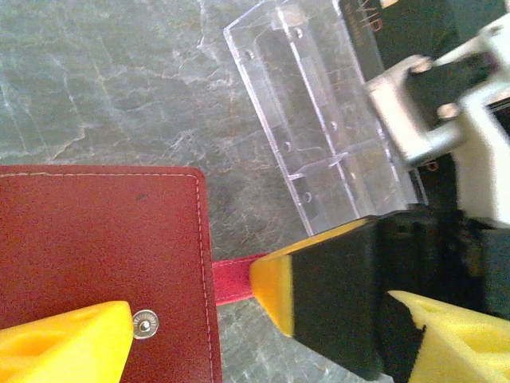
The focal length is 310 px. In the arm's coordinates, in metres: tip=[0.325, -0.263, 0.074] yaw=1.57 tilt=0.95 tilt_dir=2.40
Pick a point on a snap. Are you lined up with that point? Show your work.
Snap: pixel (144, 323)
Spot straight below the gripper: (204, 299)
Offset right in the picture ≈ -0.021 m
Offset up in the picture ≈ -0.006 m
Picture right, in the arm's axes = (cos(yaw), sin(yaw)) = (cos(1.57), sin(1.57)) = (0.001, 1.000)
Picture up, in the arm's axes = (-sin(yaw), cos(yaw)) = (-1.000, 0.001)
Move = offset right * picture right + offset up * picture up = -0.021 * (0.001, 1.000) + (-0.006) * (-1.000, 0.001) = (0.006, -0.021) m
New position = tip + move = (0.325, -0.263) + (0.006, -0.021) = (0.331, -0.284) m
Length of the move = sqrt(0.006^2 + (-0.021)^2) = 0.022 m
Lined up (within 0.02 m)? 0.022 >= 0.02, so no
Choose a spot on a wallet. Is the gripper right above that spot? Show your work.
Wallet: pixel (96, 240)
Spot straight below the gripper: (204, 299)
Offset right in the picture ≈ -0.037 m
Offset up in the picture ≈ 0.020 m
Picture right, in the arm's axes = (cos(yaw), sin(yaw)) = (cos(1.57), sin(1.57)) = (0.001, 1.000)
Picture up, in the arm's axes = (-sin(yaw), cos(yaw)) = (-1.000, 0.001)
Move = offset right * picture right + offset up * picture up = -0.037 * (0.001, 1.000) + 0.020 * (-1.000, 0.001) = (-0.020, -0.037) m
New position = tip + move = (0.325, -0.263) + (-0.020, -0.037) = (0.305, -0.300) m
Length of the move = sqrt((-0.020)^2 + (-0.037)^2) = 0.042 m
Lined up (within 0.02 m)? 0.042 >= 0.02, so no
